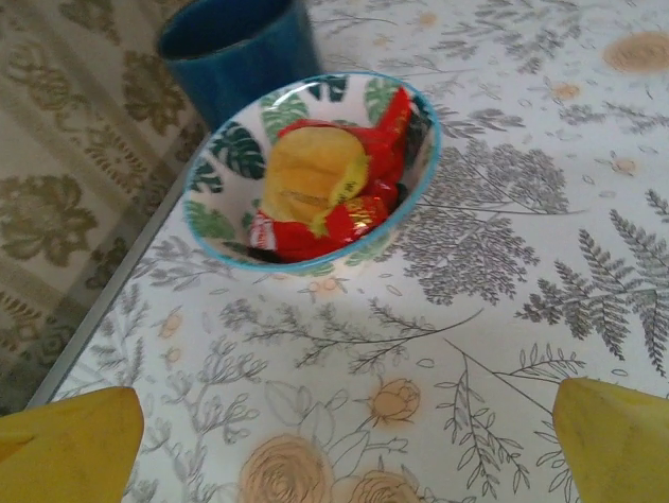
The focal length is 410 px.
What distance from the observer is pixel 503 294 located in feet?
0.600

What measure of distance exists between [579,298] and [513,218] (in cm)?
5.0

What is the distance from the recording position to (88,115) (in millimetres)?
307

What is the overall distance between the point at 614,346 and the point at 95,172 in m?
0.346

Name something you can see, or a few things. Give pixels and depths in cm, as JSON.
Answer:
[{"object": "little bowl", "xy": [224, 178], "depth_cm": 21.6}, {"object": "dark blue cup", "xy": [240, 47], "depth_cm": 20.6}]

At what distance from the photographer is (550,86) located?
0.249m

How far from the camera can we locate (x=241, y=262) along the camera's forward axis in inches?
6.47

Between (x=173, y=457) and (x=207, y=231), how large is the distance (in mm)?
102

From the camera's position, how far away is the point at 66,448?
72 mm

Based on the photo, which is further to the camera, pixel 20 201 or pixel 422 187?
pixel 20 201

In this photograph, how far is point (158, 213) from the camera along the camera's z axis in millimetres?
337

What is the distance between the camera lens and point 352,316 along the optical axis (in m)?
0.198

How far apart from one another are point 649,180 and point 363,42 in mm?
238

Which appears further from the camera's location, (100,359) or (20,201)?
(20,201)

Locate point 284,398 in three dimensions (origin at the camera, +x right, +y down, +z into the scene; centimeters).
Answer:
(-2.2, 6.6, 18.4)

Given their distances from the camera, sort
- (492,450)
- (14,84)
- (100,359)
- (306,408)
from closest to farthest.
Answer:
1. (492,450)
2. (306,408)
3. (100,359)
4. (14,84)

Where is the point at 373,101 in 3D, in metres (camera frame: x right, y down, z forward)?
(0.020, -0.078, 0.213)

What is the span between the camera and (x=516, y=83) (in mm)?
259
